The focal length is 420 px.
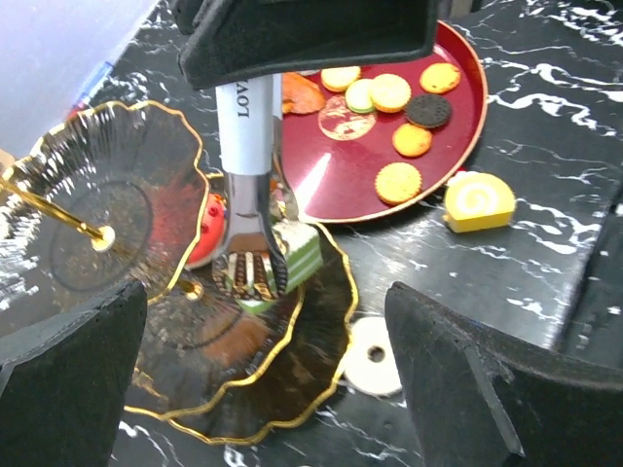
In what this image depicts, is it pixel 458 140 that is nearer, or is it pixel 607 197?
pixel 607 197

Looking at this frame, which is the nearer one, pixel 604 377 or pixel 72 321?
pixel 604 377

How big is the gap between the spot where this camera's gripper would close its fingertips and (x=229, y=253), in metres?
0.08

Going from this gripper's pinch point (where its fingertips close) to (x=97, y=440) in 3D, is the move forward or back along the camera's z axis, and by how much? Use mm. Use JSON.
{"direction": "back", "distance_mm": 46}

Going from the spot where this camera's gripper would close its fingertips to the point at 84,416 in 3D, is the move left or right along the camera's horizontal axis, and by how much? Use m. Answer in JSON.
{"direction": "left", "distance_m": 0.037}

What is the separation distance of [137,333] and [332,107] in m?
0.45

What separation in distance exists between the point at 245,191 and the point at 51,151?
168 mm

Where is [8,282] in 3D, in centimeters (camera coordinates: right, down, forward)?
(-17.4, 2.8, 22.4)

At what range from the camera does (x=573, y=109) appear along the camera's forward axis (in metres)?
0.47

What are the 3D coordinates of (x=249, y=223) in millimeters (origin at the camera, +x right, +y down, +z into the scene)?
(-30, -5, 204)

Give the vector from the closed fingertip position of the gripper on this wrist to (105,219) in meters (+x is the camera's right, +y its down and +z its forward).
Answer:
(-0.111, -0.028, 0.102)

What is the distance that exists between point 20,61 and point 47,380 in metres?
0.68

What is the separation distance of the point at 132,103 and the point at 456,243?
0.50 m

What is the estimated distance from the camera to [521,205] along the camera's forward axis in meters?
0.44

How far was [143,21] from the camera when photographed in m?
0.69

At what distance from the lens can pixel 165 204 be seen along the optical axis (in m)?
0.23

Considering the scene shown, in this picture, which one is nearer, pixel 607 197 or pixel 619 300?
pixel 619 300

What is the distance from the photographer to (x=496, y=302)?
0.41 m

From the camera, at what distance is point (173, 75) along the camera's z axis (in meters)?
0.63

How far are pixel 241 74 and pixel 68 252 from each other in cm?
17.1

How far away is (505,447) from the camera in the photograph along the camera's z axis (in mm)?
77

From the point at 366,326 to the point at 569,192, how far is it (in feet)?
0.79

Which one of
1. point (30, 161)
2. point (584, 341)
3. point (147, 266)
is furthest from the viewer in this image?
point (584, 341)

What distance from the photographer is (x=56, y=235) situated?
24.5 cm

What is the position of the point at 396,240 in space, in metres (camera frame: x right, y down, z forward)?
(0.088, 0.008, 0.453)

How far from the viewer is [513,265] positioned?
42.0cm

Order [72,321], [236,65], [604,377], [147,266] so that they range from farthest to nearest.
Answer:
[147,266], [236,65], [72,321], [604,377]
